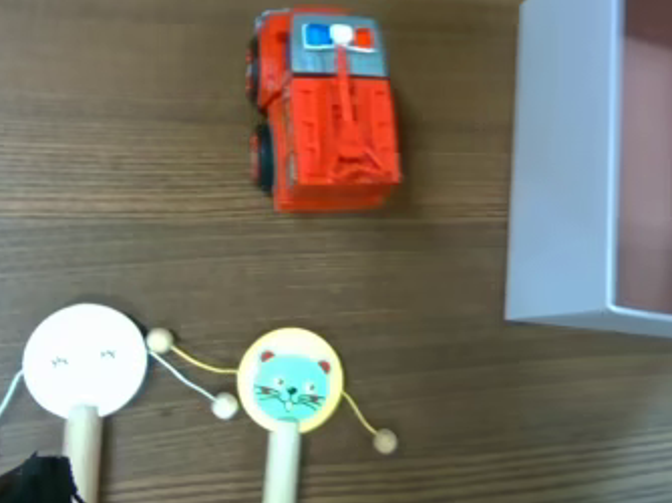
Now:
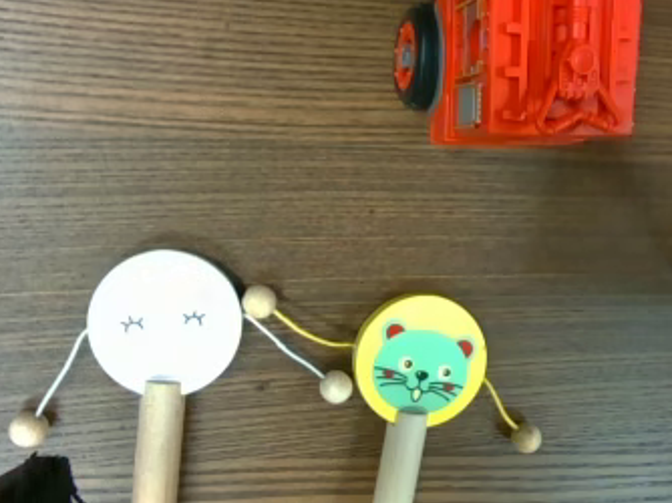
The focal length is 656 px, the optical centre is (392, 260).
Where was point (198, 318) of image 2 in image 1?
[111, 354]
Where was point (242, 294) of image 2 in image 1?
[146, 334]
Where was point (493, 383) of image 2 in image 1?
[353, 398]
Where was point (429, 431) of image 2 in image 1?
[303, 438]
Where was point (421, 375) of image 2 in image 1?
[291, 390]
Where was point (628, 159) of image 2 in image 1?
[432, 222]
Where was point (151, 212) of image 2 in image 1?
[74, 280]
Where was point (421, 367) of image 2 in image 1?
[291, 383]
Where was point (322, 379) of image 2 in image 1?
[213, 400]
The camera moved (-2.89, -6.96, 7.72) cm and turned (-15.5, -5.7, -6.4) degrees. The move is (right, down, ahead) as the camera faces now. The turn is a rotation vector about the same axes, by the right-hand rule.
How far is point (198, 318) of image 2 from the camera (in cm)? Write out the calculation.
Match in image 1: (111, 354)
Lens distortion: small
With the camera's turn undone = (111, 354) rotated by (15.5, 5.7, 6.4) degrees = (186, 148)
Parallax in y = 148 − 318 = -170 px
Pixels from centre = 148 − 260 = -112 px
Depth = (focal length × move down − pixels from centre × move ahead) ÷ parallax = (656 × (-6.96) − (-112) × 7.72) ÷ (-170) = (-4565.76 − (-864.64)) ÷ (-170) = -3701.12 ÷ (-170) = 21.8 cm
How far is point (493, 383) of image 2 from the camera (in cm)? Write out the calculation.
Match in image 1: (353, 398)
Lens distortion: small
With the camera's turn undone = (353, 398) rotated by (15.5, 5.7, 6.4) degrees = (414, 217)
Parallax in y = 217 − 383 = -166 px
Pixels from centre = 217 − 260 = -43 px
Depth = (focal length × move down − pixels from centre × move ahead) ÷ parallax = (656 × (-6.96) − (-43) × 7.72) ÷ (-166) = (-4565.76 − (-331.96)) ÷ (-166) = -4233.8 ÷ (-166) = 25.5 cm
